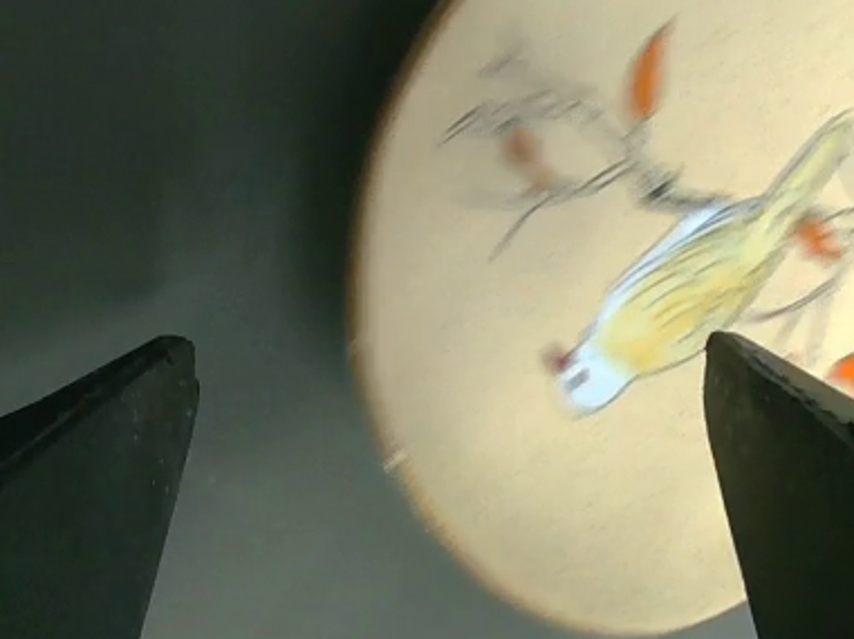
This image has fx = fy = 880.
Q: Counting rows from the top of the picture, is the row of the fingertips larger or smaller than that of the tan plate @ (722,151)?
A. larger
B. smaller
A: A
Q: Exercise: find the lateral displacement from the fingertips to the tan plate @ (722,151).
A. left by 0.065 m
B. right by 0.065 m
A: B
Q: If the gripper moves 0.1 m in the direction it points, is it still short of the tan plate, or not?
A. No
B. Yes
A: A
